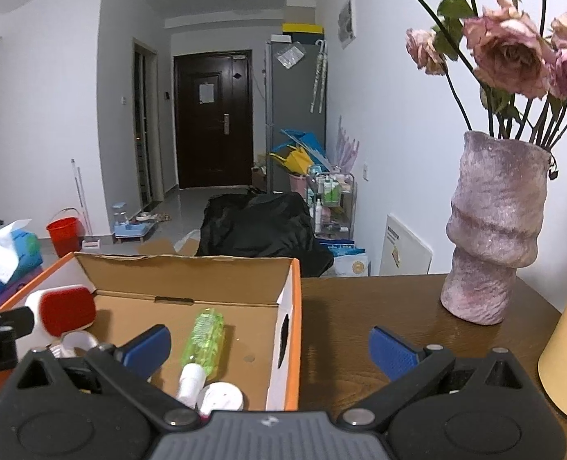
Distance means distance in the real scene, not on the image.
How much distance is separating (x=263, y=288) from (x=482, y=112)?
733 millimetres

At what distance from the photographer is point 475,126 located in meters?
0.687

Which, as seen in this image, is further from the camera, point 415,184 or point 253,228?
point 253,228

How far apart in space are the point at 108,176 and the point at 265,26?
3171 mm

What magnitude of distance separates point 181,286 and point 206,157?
4372 millimetres

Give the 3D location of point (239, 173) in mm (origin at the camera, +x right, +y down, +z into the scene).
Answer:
(-660, -866, 4590)

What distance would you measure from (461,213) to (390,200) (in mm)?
1054

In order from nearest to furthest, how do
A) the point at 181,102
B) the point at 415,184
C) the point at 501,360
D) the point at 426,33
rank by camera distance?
1. the point at 501,360
2. the point at 426,33
3. the point at 415,184
4. the point at 181,102

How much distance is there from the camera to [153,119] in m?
3.533

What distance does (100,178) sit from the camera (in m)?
2.298

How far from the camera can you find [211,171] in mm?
4543

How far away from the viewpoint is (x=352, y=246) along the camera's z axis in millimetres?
1870

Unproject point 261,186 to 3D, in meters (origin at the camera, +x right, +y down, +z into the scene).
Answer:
(-0.285, -0.576, 3.993)

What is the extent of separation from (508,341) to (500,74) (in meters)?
0.323

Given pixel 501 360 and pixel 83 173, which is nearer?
pixel 501 360

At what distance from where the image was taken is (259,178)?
4.190 meters

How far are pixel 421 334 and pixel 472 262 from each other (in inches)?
4.47

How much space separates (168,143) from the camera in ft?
13.455

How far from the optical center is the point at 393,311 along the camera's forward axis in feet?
1.249

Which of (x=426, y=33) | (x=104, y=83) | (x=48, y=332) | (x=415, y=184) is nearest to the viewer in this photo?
(x=48, y=332)

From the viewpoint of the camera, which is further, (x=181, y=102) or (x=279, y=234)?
(x=181, y=102)

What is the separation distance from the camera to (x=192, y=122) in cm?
425.6

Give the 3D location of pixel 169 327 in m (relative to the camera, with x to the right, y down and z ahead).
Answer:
(-0.140, 0.118, 0.341)
